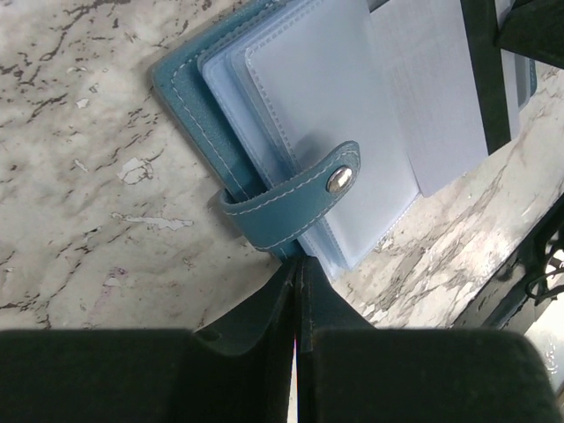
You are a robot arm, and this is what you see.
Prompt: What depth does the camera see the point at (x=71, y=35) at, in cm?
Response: 9.3 centimeters

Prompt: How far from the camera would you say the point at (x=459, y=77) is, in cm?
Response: 14.1 centimeters

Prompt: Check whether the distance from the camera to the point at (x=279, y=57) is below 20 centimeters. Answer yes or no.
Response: Yes

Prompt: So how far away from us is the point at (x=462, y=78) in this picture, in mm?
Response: 142 millimeters

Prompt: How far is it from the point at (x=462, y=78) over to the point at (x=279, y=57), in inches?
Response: 3.1 inches

